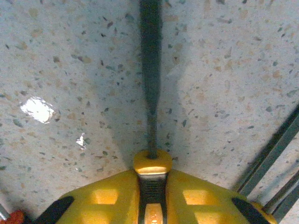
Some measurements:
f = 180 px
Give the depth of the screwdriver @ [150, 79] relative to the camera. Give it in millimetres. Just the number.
72
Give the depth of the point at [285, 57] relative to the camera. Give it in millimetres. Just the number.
74
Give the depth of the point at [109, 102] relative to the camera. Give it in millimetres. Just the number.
74
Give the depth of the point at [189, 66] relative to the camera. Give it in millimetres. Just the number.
72
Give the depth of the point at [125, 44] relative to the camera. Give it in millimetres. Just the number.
66
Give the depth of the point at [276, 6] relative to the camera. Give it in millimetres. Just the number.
66
